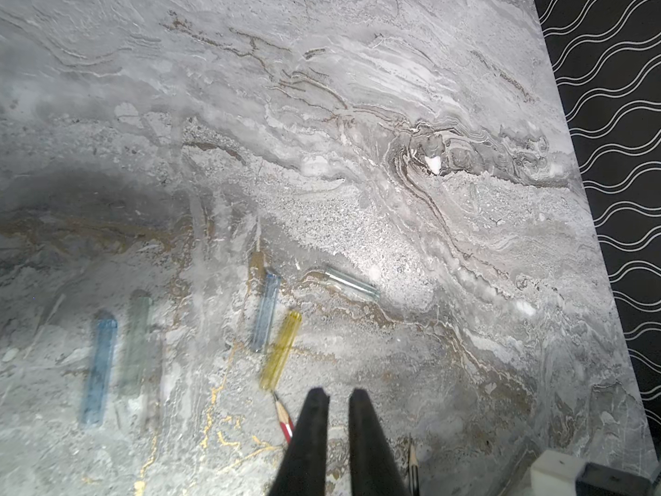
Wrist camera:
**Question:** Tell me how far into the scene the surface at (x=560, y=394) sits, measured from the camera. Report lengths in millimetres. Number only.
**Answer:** 334

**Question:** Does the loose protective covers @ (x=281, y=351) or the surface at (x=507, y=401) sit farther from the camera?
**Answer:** surface at (x=507, y=401)

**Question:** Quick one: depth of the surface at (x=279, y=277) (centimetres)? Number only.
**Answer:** 21.4

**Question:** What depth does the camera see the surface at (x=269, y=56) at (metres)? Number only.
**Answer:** 0.234

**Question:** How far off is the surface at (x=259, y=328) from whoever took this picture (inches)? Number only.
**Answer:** 8.0

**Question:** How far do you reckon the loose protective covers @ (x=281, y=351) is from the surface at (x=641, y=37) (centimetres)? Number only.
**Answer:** 58.3

